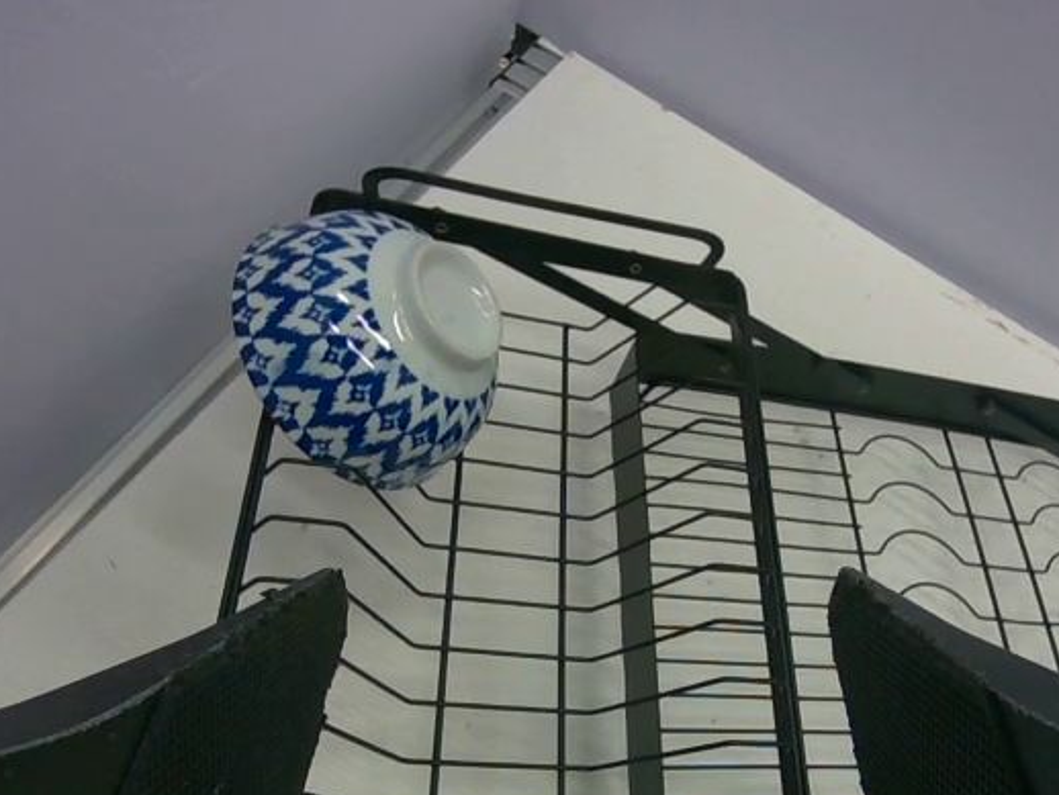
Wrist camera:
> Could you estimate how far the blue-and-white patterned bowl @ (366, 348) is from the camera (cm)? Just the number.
27.5
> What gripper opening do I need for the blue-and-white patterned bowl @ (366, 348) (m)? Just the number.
0.103
